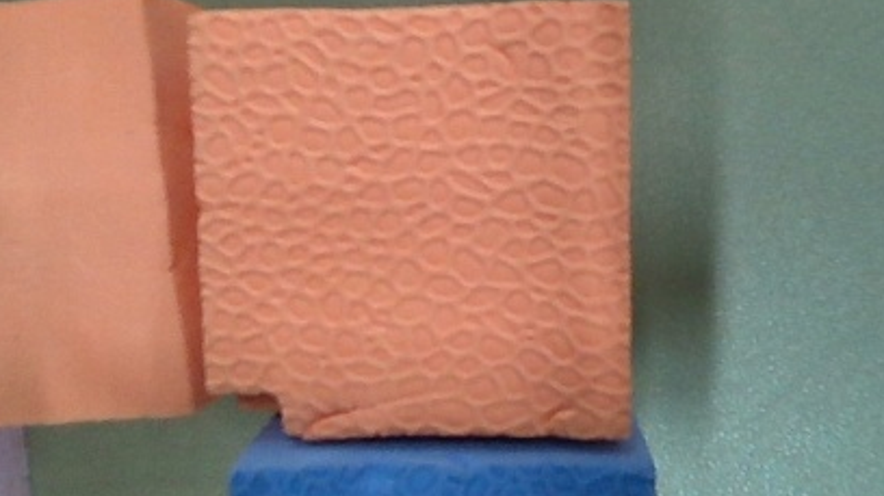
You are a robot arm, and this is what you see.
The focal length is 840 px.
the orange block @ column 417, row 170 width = 6 cm
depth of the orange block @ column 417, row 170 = 11 cm
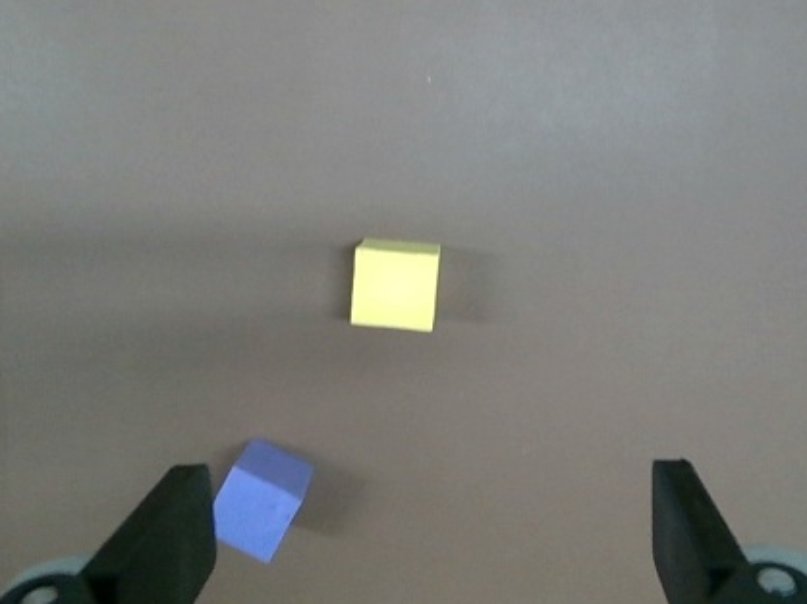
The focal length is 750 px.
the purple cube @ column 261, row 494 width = 6 cm
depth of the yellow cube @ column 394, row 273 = 57 cm
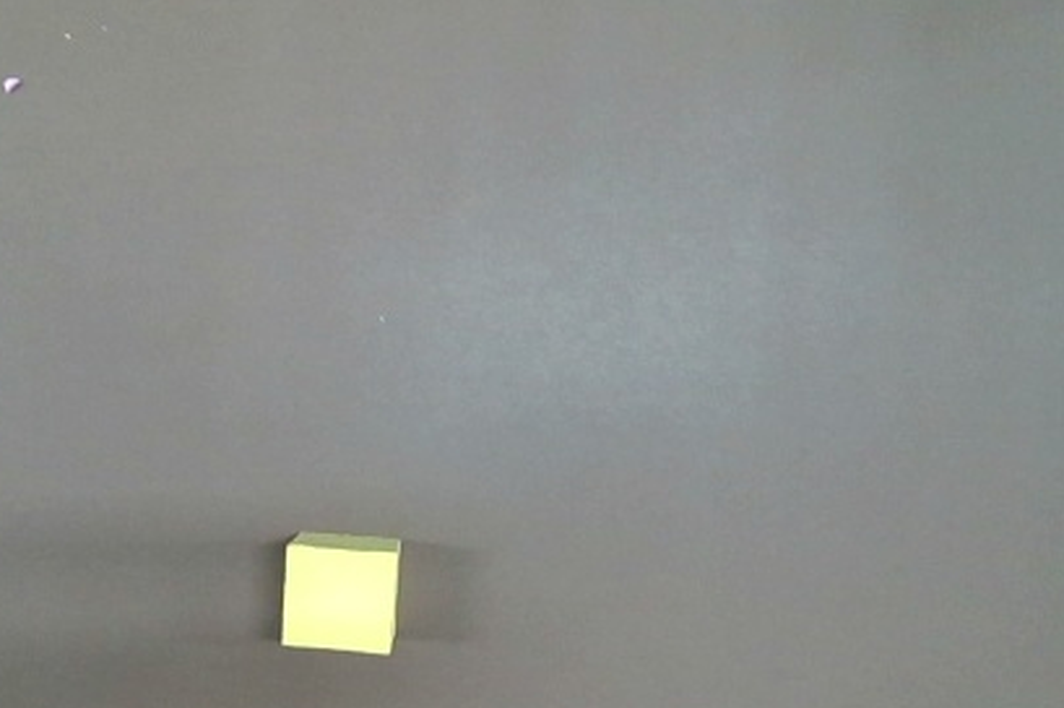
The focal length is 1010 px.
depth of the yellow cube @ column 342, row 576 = 58 cm
